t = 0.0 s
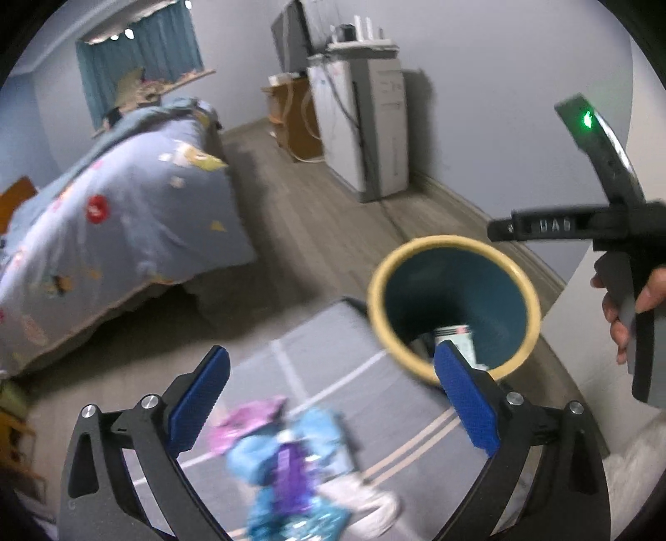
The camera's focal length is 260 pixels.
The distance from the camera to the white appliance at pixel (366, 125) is 78.9cm.
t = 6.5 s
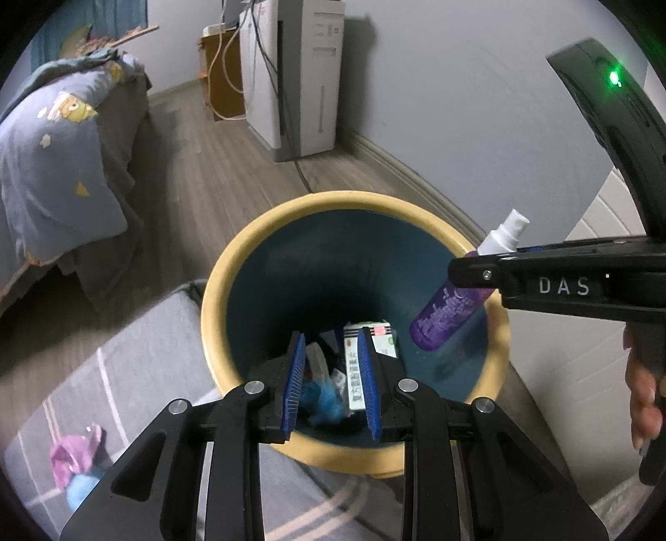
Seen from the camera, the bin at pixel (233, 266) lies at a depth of 21.0cm.
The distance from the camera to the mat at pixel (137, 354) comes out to 18.0cm.
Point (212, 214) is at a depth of 63.6cm.
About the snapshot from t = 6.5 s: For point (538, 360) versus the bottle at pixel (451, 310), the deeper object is point (538, 360).
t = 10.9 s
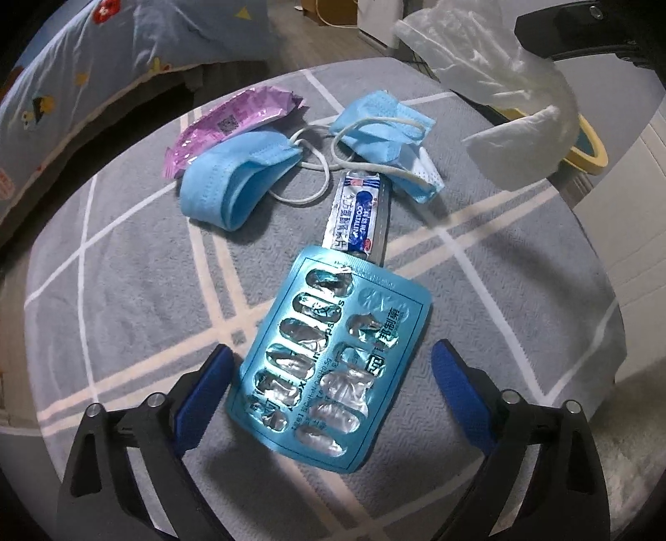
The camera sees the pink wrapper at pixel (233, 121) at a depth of 15.1cm.
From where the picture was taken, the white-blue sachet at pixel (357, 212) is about 13.3cm away.
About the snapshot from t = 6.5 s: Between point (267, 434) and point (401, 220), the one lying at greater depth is point (401, 220).
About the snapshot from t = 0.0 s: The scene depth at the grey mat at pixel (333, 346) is 34.9cm.
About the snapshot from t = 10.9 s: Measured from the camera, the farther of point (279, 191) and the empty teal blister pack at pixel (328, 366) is point (279, 191).
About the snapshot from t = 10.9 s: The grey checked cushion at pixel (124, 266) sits 13.4cm from the camera.
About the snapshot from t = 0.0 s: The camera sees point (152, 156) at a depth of 44.2cm.
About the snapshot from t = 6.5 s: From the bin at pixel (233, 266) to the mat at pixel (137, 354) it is 13.0cm.
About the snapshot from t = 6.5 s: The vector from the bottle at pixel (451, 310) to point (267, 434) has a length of 14.4cm.
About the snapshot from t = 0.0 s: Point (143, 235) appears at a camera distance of 47.0cm.
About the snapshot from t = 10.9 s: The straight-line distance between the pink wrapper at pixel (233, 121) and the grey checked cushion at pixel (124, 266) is 12.9cm.
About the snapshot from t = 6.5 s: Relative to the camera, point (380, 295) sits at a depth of 37.8cm.
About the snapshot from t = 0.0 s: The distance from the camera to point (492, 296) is 40.8cm.
